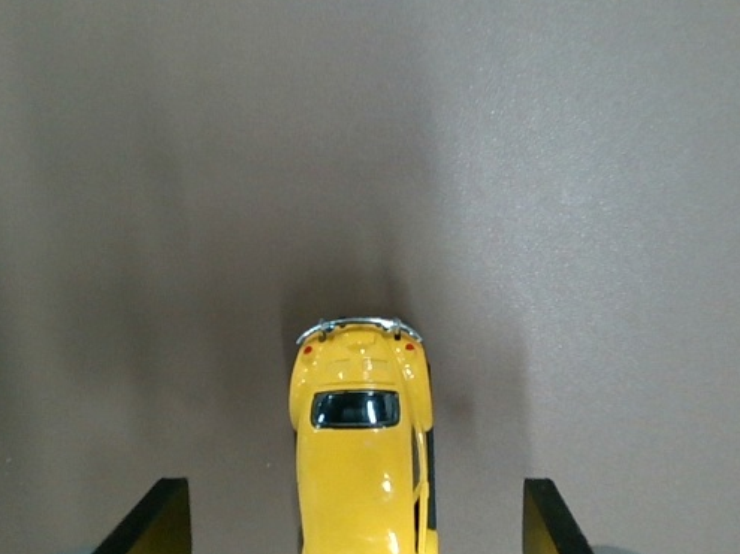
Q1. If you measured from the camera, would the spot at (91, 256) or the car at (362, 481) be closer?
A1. The car at (362, 481) is nearer the lens.

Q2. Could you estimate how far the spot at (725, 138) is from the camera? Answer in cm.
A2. About 17.9 cm from the camera.

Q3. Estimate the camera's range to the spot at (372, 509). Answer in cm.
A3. 16.9 cm from the camera.

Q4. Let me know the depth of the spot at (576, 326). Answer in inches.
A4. The spot at (576, 326) sits about 7.6 in away.

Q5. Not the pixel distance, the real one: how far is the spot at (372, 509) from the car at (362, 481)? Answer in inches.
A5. Close to 0.4 in.

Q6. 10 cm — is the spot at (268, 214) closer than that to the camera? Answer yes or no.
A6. No

